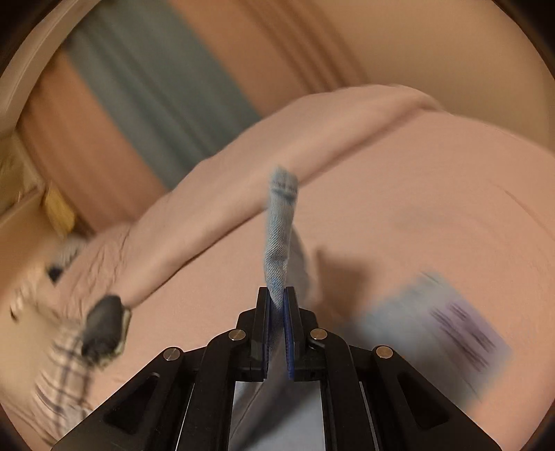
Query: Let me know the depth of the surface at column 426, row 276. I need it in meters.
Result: Roughly 0.164 m
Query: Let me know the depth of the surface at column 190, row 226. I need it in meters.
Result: Roughly 0.480 m
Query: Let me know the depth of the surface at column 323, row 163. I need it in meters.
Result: Roughly 0.432 m
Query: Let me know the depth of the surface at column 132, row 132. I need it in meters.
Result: Roughly 0.881 m
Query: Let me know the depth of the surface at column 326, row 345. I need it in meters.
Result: Roughly 0.072 m
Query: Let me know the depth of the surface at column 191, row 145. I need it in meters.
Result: Roughly 1.003 m
